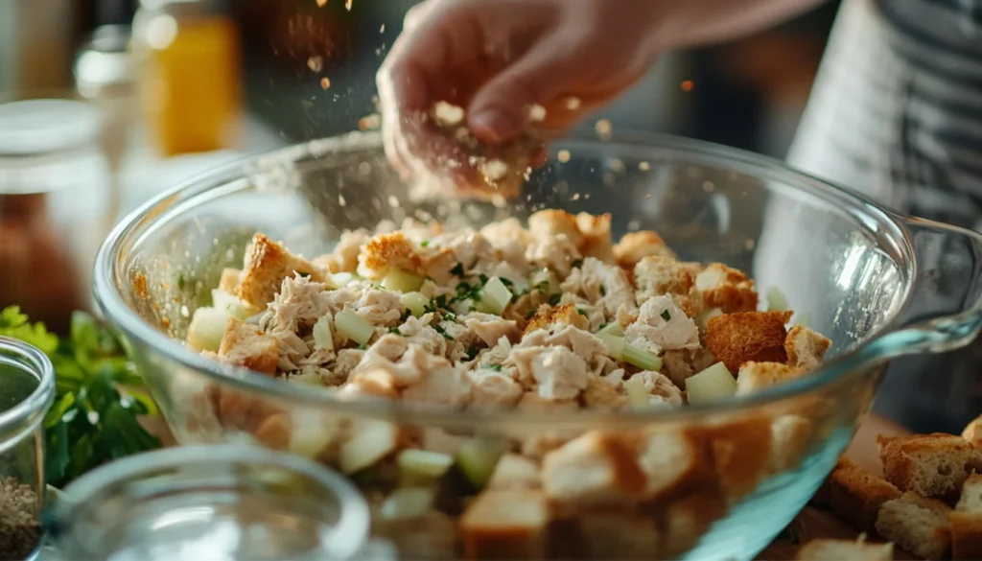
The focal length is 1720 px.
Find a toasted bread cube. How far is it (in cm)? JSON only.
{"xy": [592, 472], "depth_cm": 45.9}
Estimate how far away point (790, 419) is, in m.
0.48
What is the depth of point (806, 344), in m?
0.56
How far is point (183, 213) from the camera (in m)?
0.62
